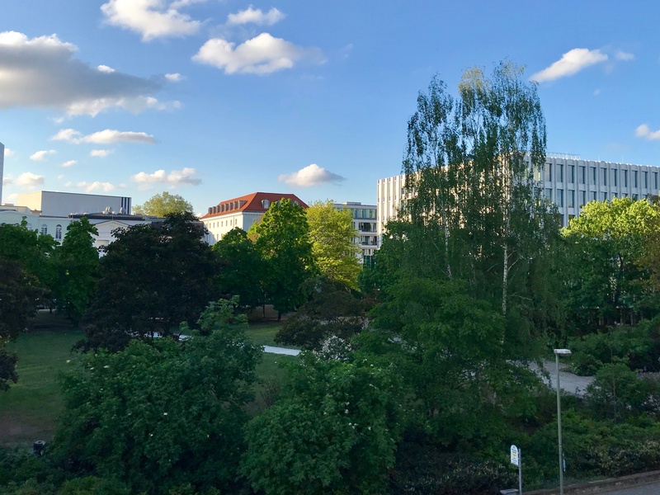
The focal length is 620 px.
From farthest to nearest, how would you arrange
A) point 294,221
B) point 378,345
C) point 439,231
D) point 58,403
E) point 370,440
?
point 294,221 → point 439,231 → point 58,403 → point 378,345 → point 370,440

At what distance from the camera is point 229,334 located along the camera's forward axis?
1980 cm

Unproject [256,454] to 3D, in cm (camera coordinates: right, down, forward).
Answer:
(-193, 543, 1620)

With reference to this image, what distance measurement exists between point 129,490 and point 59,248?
4075 centimetres

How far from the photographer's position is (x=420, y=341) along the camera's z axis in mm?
19844

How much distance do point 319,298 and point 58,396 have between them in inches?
530

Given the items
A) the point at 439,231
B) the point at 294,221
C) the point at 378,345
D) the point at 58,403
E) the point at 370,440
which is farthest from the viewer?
the point at 294,221

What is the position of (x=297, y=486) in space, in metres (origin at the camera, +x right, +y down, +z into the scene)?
(-0.84, 6.15, 15.95)

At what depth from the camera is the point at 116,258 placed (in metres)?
30.6

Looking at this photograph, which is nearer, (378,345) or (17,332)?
(378,345)

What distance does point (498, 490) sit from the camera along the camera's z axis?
17797mm

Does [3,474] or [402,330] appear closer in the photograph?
[3,474]

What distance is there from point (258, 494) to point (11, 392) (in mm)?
15211

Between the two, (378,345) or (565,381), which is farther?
(565,381)

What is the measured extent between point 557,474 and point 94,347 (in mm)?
20219

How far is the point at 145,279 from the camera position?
101 feet

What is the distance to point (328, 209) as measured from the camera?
68.9 meters

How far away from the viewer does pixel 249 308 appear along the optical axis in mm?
56531

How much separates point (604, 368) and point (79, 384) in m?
19.5

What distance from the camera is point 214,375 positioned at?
748 inches

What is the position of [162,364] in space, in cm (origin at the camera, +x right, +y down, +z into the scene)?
(-520, 362, 1917)

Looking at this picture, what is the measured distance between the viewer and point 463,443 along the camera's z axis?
64.0 ft

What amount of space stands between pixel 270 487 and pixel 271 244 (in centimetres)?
4174
